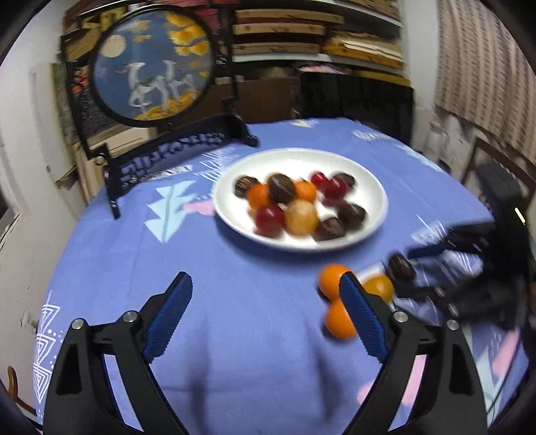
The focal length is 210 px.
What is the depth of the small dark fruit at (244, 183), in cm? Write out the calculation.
Real size ≈ 3.8 cm
Edge pixels: (235, 194), (251, 176)
Size in pixels = √((251 − 235)² + (194 − 176)²) = 24 px
Depth = focal length × real size ÷ size in pixels = 210 × 3.8 ÷ 24 = 33.2 cm
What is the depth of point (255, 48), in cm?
87.6
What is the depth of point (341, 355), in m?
0.14
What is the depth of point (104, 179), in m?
0.31
